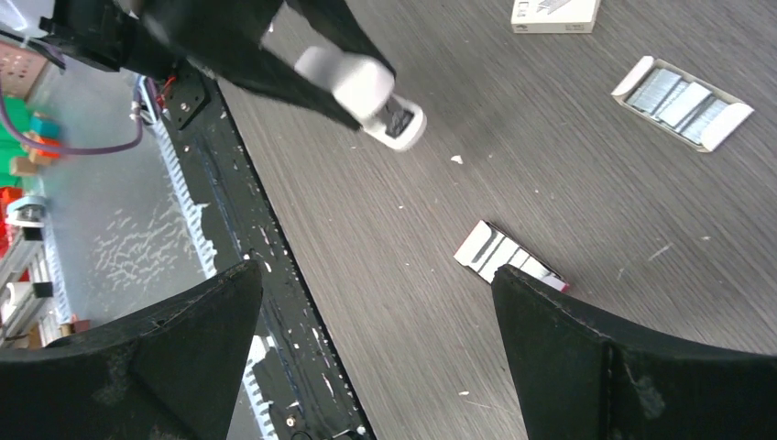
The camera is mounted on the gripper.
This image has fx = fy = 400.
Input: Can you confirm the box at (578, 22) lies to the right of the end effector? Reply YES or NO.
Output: YES.
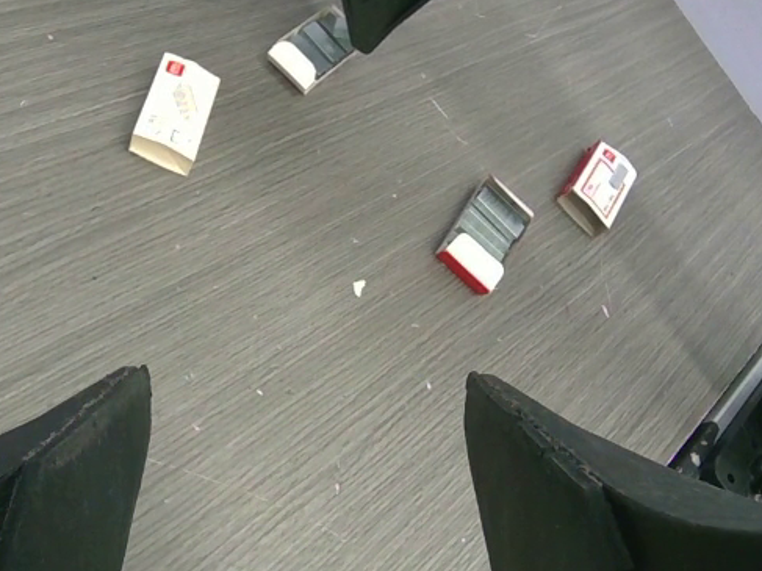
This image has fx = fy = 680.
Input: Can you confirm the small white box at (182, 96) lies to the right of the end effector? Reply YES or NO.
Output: NO.
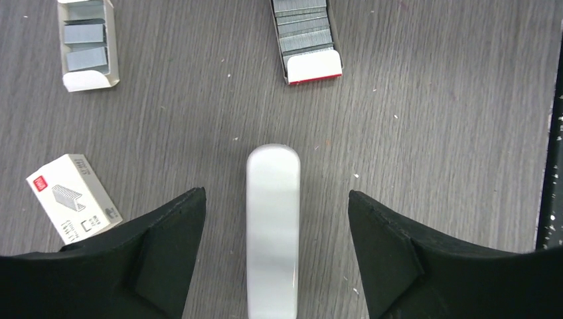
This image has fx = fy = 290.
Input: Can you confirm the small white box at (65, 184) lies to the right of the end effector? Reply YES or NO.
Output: NO.
